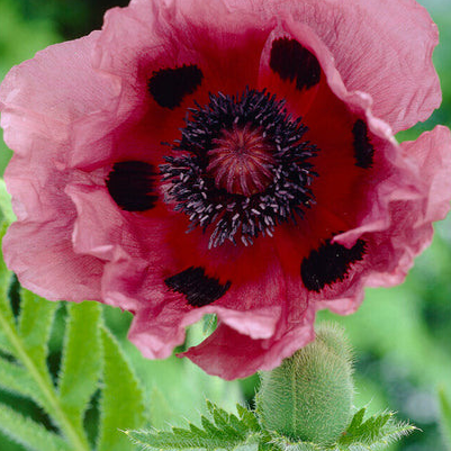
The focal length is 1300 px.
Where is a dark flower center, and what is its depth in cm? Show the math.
Position in the image: (240, 168)
Endpoints: (190, 228), (290, 116)
Apparent size = √((290 − 190)² + (228 − 116)²) = 150 px
Actual size ≈ 4.2 cm
Distance from the camera = focal length × actual size / apparent size = 1300 × 4.2 / 150 = 36.4 cm
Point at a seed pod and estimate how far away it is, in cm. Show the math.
Position in the image: (310, 390)
Endpoints: (286, 435), (343, 331)
Apparent size = √((343 − 286)² + (435 − 331)²) = 119 px
Actual size ≈ 2.9 cm
Distance from the camera = focal length × actual size / apparent size = 1300 × 2.9 / 119 = 31.7 cm
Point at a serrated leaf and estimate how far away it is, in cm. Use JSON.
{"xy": [117, 405], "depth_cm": 36.4}
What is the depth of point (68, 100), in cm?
33.1
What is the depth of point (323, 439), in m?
0.314
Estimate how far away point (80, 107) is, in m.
0.332
